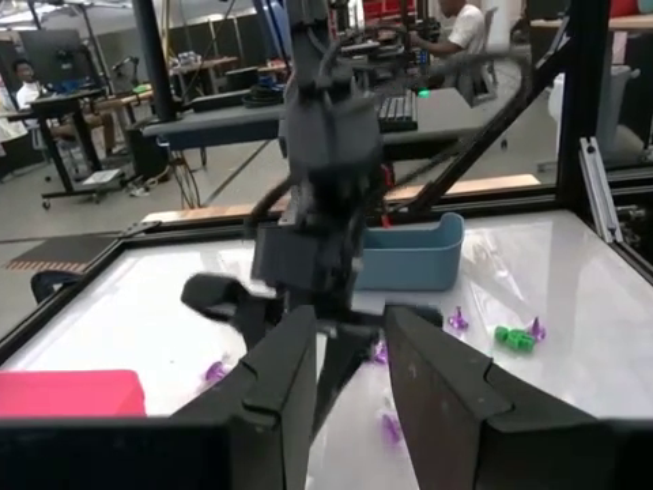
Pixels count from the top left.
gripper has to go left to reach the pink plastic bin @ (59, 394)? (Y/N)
Y.

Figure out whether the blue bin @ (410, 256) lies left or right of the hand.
Right.

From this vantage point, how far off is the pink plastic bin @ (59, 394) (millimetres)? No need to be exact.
370 mm.

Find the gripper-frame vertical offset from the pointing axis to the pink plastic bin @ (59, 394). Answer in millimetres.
Down 186 mm.

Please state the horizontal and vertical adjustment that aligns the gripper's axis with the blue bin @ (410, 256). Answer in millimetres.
Right 95 mm, then down 117 mm.

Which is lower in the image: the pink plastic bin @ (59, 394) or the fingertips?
The pink plastic bin @ (59, 394).

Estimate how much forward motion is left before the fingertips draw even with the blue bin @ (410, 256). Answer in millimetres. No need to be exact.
356 mm.

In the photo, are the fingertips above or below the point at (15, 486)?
Above.

